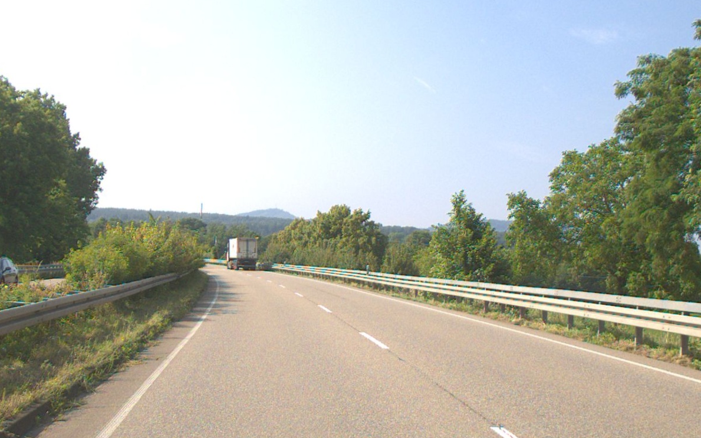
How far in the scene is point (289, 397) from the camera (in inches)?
421

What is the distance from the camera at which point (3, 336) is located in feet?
38.1

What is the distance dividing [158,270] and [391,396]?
18.0m

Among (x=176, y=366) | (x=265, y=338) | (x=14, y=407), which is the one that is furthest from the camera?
(x=265, y=338)

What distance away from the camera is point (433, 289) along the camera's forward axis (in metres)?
38.0

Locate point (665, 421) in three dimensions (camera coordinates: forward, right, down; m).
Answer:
(9.46, 3.09, 1.90)

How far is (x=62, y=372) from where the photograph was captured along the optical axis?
10.6 metres

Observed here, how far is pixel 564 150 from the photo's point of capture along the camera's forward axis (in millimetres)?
57787

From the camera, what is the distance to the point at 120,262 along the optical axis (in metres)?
21.9

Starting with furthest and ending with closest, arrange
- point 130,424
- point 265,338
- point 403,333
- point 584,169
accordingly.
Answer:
1. point 584,169
2. point 403,333
3. point 265,338
4. point 130,424

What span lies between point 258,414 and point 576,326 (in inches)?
574

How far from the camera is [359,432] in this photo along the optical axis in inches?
339

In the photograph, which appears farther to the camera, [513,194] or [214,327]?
[513,194]

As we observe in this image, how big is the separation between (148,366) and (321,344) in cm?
459

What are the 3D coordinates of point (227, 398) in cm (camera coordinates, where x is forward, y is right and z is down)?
(1056, -138, 192)

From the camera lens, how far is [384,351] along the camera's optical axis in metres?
16.1

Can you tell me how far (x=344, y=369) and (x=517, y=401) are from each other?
3.39 metres

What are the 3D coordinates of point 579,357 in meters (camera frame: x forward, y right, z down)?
(15.61, 3.71, 2.15)

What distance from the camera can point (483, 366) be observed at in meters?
13.9

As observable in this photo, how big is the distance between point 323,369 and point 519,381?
2.74 m

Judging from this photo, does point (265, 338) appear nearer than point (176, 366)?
No

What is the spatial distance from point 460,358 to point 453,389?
3.54m

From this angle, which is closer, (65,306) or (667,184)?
(65,306)
